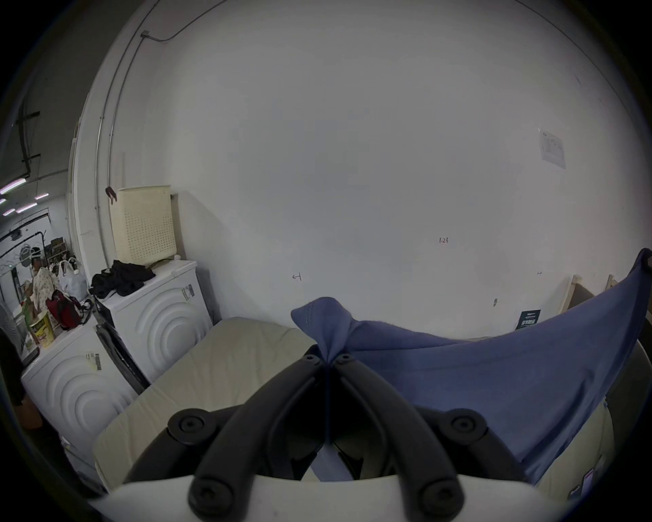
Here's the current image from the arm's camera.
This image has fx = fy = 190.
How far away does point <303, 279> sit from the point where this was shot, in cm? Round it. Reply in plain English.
It's roughly 91 cm from the lens.

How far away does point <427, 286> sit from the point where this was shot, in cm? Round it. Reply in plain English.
It's roughly 76 cm from the lens.

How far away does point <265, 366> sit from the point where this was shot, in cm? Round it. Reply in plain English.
It's roughly 68 cm from the lens.

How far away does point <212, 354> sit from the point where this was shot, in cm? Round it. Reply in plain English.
It's roughly 71 cm from the lens.

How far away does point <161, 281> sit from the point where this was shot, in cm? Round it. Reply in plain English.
It's roughly 71 cm from the lens.

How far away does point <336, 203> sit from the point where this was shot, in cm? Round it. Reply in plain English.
It's roughly 76 cm from the lens.

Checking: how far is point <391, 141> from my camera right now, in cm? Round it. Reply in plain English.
The depth is 62 cm.

